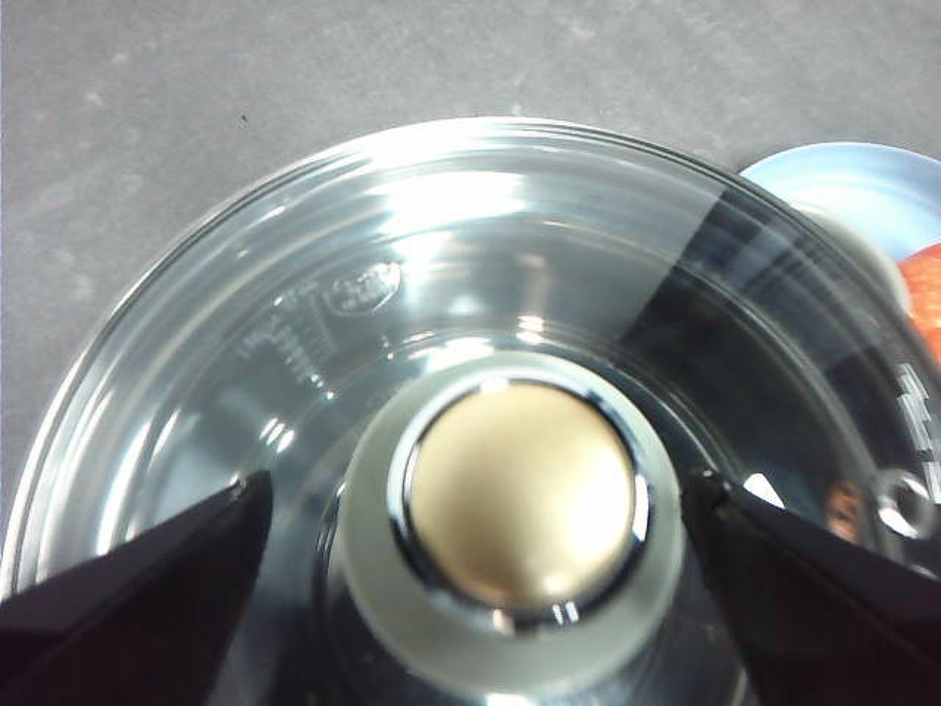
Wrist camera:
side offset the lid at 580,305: right by 0.031 meters
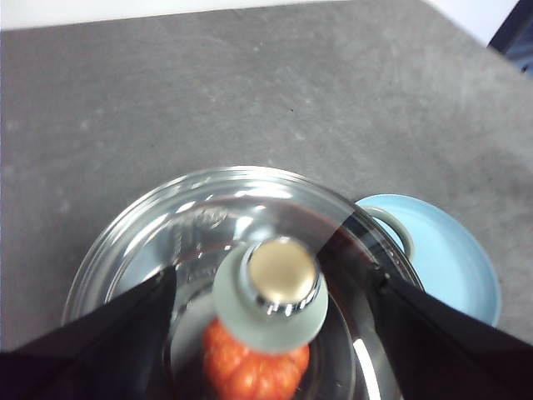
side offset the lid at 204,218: left by 0.054 meters
